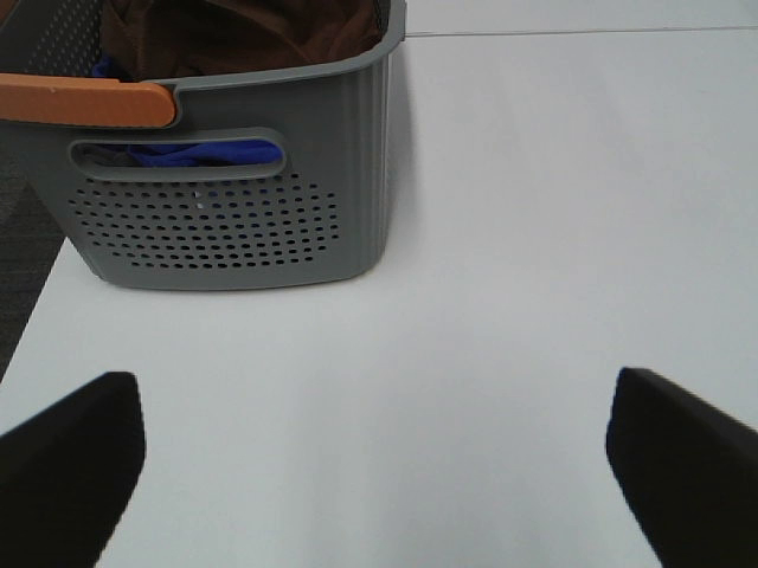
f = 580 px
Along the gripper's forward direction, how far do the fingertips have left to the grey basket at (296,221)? Roughly 27.0 cm.
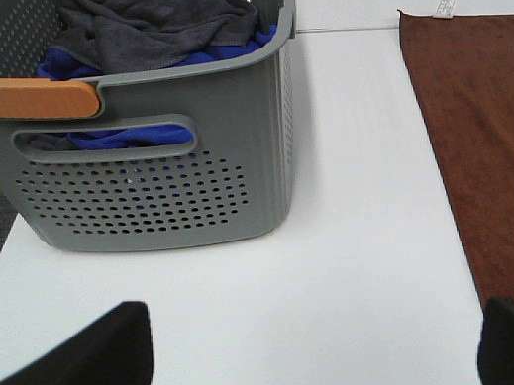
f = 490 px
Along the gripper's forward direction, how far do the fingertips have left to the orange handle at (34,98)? Roughly 20.2 cm.
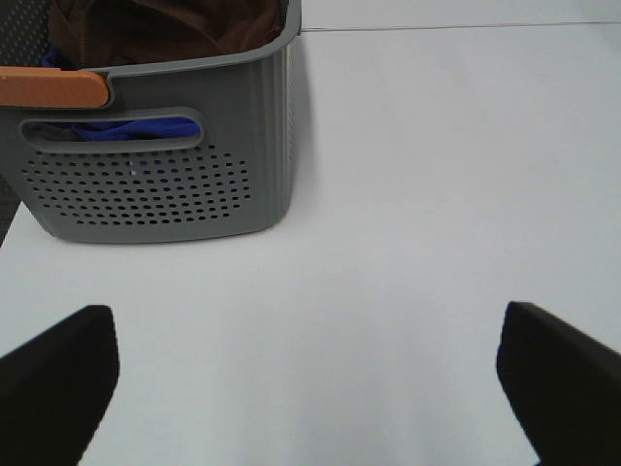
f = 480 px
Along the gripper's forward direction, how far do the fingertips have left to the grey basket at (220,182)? Roughly 26.7 cm.
